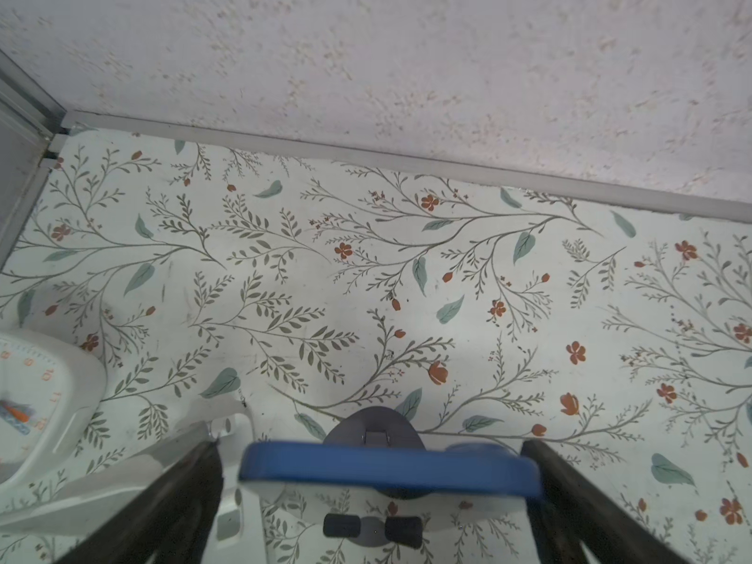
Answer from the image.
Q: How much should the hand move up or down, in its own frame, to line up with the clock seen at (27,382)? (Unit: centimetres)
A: Down 7.2 centimeters.
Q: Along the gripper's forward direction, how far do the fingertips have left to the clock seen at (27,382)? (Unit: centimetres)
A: 10.4 centimeters.
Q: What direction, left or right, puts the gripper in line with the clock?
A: Left.
